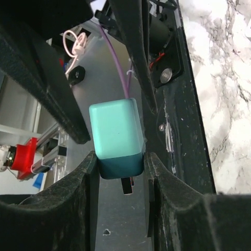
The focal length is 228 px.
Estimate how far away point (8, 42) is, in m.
0.099
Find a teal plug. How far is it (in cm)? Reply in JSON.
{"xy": [116, 126], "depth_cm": 12.8}
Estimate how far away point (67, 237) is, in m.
0.063
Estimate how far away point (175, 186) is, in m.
0.087
